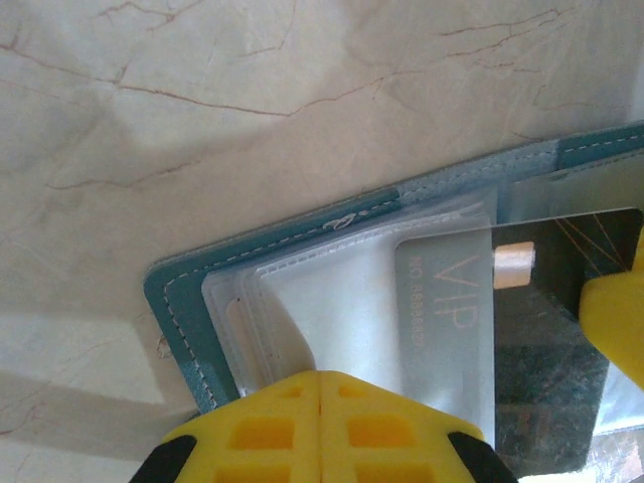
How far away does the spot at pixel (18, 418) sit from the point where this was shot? 8.3 centimetres.
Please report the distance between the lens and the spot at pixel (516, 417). 11.7 centimetres.
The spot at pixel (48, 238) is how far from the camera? 7.2 centimetres.
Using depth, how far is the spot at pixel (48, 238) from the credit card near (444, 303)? 8.4 centimetres.
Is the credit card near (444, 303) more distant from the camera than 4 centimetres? Yes.
